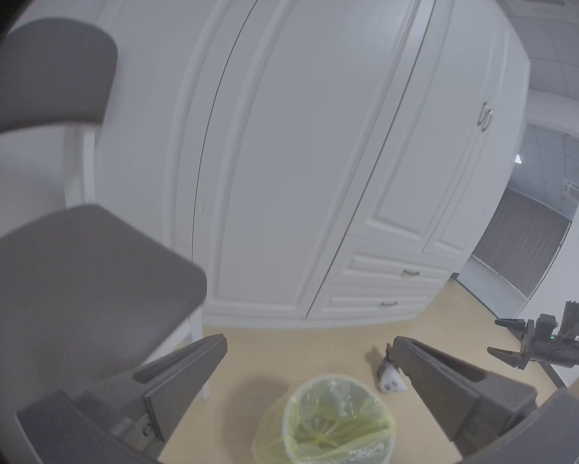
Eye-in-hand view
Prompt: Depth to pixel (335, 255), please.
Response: About 54.3 cm.

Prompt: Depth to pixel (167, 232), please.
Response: About 41.5 cm.

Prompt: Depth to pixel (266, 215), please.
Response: About 44.8 cm.

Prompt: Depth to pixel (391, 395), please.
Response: About 45.8 cm.

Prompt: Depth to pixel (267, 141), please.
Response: About 37.3 cm.

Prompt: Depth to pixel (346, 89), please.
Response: About 34.3 cm.

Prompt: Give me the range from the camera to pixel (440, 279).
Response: About 76.0 cm.

